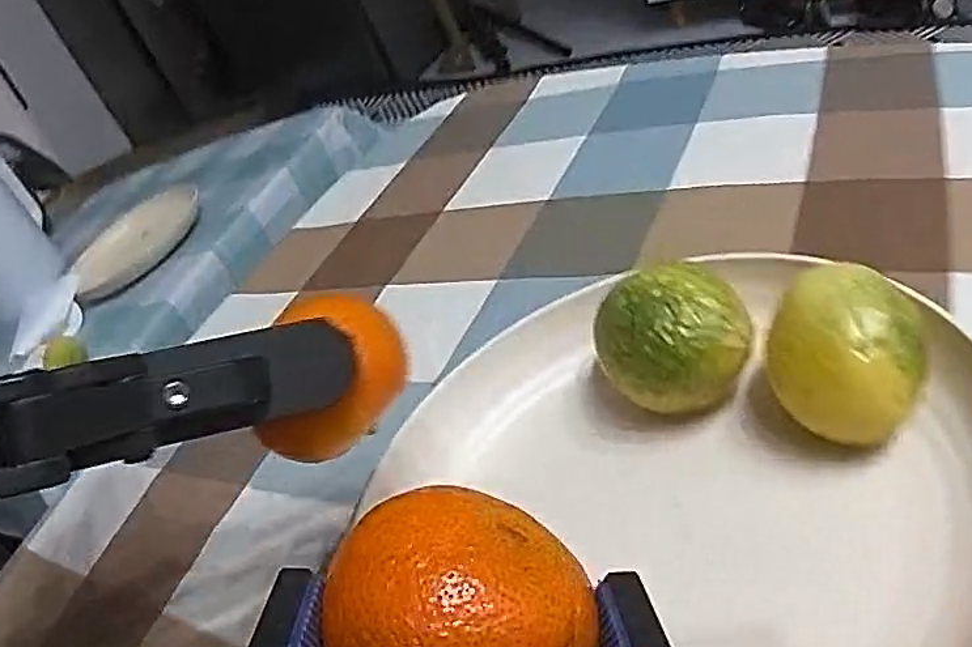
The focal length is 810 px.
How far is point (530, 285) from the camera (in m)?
0.34
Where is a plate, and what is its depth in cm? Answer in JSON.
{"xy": [140, 237], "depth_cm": 85.7}
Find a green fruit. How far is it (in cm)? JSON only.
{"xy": [670, 326], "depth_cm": 21.9}
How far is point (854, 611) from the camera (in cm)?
17.6
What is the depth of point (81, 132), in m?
2.76
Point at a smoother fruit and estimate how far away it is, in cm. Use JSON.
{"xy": [459, 614], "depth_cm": 9.7}
